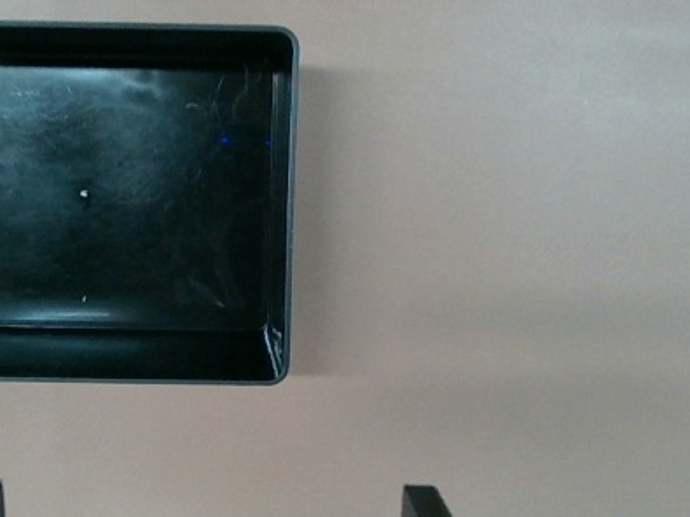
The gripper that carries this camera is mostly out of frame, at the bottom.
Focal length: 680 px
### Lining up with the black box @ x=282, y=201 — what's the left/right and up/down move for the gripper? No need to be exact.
right: 3 cm; up: 6 cm

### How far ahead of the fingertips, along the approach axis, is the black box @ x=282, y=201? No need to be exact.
35 cm

